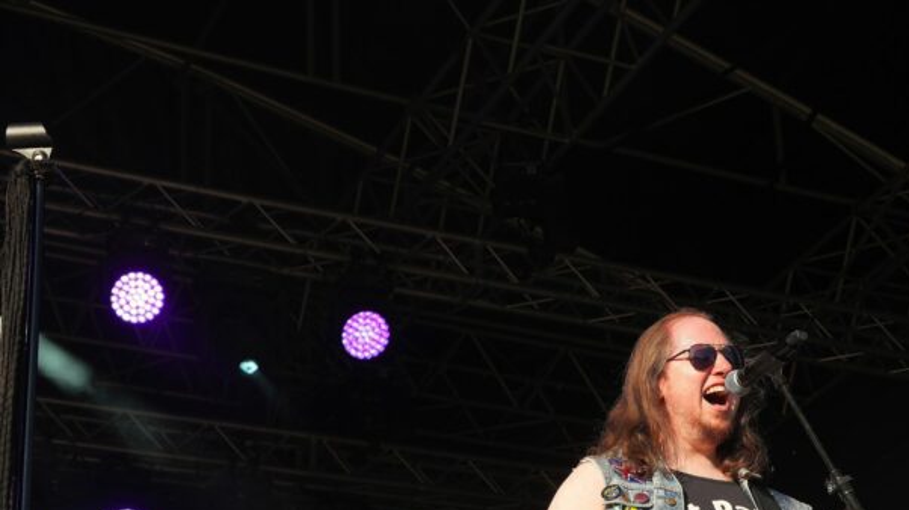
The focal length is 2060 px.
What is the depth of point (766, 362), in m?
3.873
